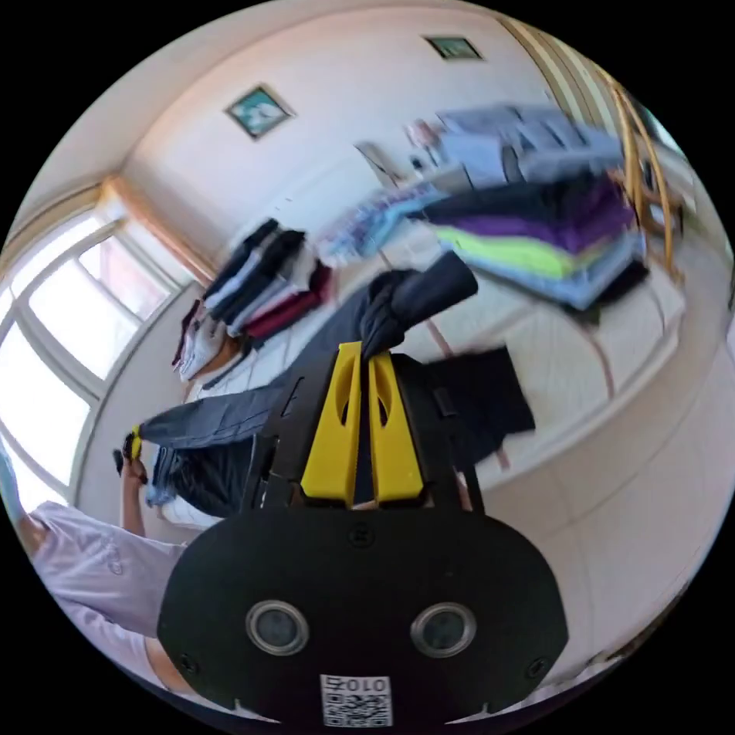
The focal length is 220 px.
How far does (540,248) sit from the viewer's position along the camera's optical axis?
0.660 feet

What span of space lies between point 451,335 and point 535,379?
0.494ft

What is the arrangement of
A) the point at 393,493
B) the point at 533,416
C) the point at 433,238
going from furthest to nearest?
the point at 433,238 → the point at 533,416 → the point at 393,493

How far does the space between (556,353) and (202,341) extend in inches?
41.29

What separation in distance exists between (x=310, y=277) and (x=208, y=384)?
2.455 ft

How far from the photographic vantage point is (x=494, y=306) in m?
0.317

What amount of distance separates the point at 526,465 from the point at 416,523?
0.247 m

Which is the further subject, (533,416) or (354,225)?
(354,225)

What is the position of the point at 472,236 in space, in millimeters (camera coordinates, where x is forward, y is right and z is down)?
(336, 195, -246)

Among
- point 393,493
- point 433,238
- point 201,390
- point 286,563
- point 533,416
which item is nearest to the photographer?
point 286,563

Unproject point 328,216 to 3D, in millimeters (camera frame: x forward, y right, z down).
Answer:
(1829, -383, -1495)

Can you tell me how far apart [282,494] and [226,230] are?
102.82 inches

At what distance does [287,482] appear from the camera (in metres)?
0.060

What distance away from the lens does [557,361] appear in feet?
0.710

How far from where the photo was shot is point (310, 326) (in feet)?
2.092

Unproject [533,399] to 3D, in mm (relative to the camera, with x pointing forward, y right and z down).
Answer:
(217, 203, 37)

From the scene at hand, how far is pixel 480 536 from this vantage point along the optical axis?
1.62 inches

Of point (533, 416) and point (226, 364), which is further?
point (226, 364)

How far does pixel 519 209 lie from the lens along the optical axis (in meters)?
0.194

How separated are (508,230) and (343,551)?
15.07 inches

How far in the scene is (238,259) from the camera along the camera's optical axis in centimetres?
51.6

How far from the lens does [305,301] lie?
0.641 m

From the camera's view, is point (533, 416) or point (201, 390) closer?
point (533, 416)
